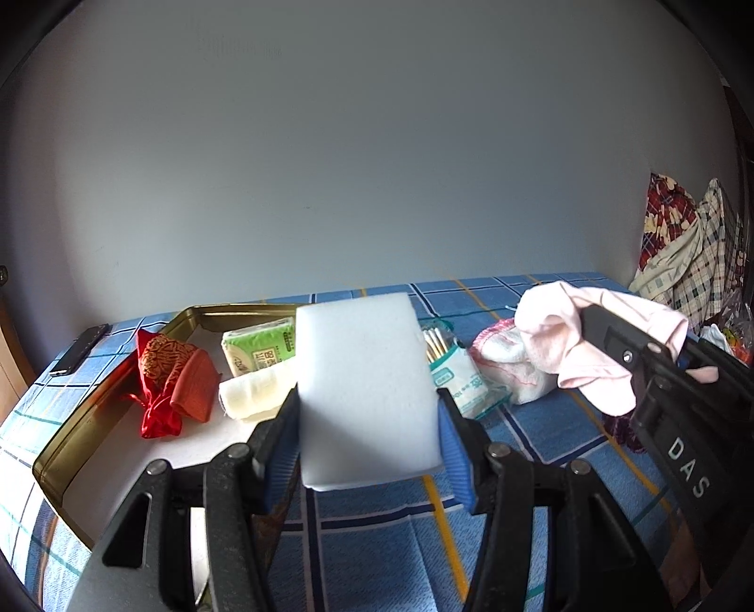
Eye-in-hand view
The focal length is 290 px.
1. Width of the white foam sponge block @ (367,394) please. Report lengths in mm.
Just about 53 mm.
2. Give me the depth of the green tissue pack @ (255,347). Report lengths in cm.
Roughly 23.3 cm from the viewpoint.
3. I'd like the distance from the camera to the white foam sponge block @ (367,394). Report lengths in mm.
I'd say 109 mm.
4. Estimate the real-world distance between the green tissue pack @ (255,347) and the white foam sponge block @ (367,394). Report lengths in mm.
About 158 mm apart.
